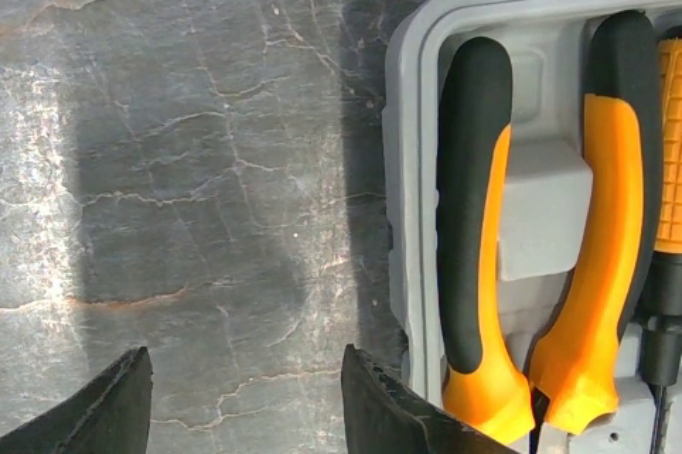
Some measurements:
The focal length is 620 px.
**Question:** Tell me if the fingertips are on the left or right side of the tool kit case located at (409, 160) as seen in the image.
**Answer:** left

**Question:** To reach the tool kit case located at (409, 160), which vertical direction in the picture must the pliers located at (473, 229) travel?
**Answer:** up

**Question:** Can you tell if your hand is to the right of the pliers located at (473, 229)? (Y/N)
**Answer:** N

